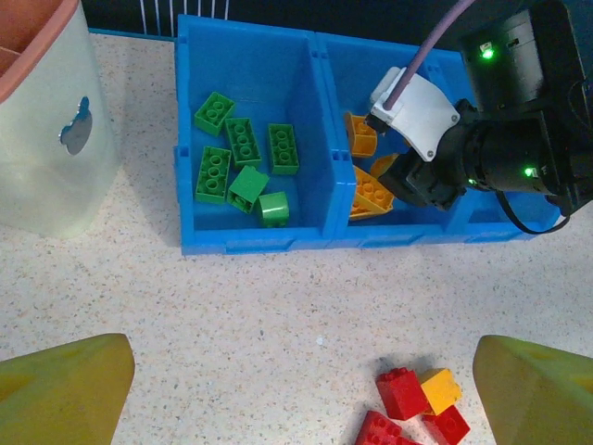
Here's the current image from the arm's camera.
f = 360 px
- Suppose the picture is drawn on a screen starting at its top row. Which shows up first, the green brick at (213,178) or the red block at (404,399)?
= the green brick
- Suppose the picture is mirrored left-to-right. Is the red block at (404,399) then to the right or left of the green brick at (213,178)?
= left
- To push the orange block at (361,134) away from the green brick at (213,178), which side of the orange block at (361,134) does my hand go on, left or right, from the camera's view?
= left
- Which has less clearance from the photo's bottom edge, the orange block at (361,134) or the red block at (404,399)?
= the red block
